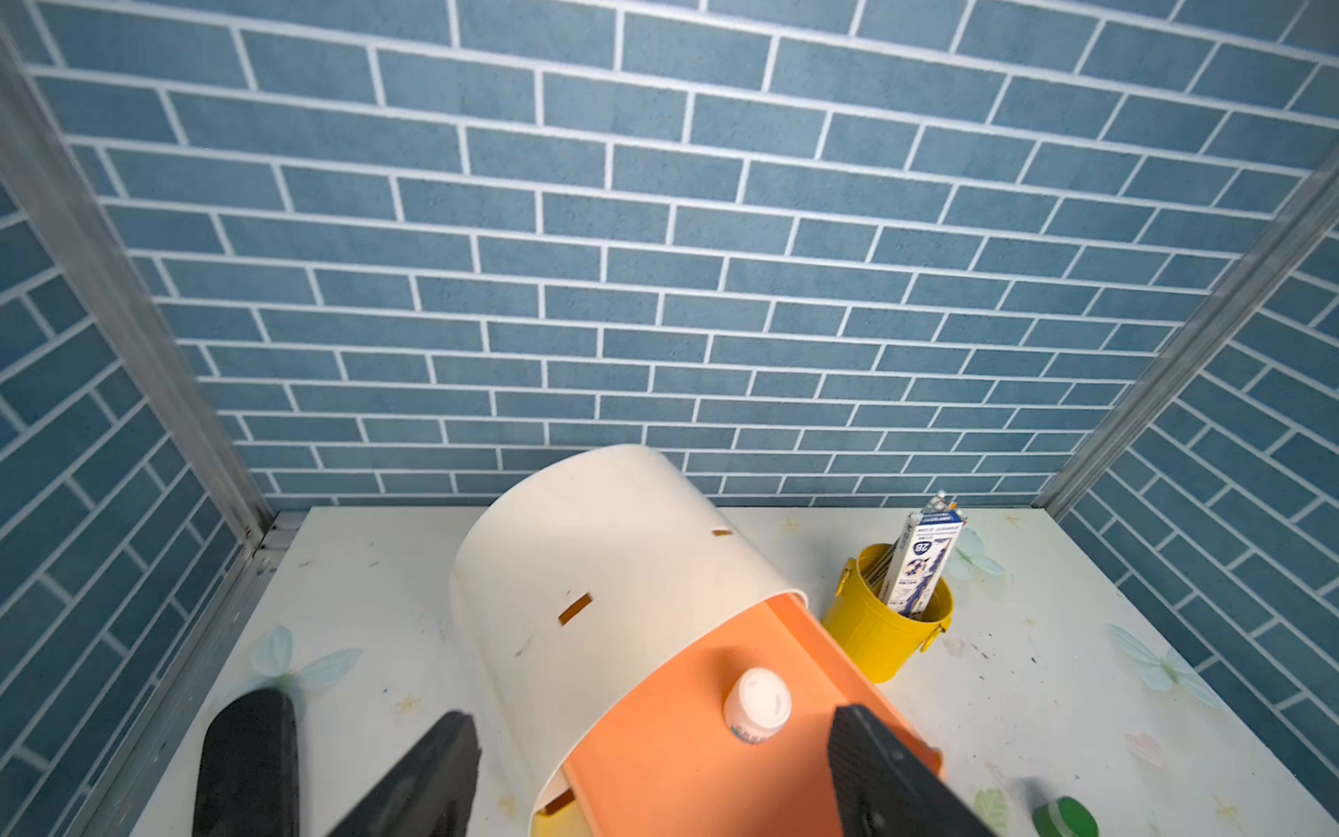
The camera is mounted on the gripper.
the white-lidded jar at <760, 695> how wide
Answer: 4.2 centimeters
Where along the depth axis is the yellow metal bucket at <881, 637>, counting from the camera?
Answer: 47.9 centimeters
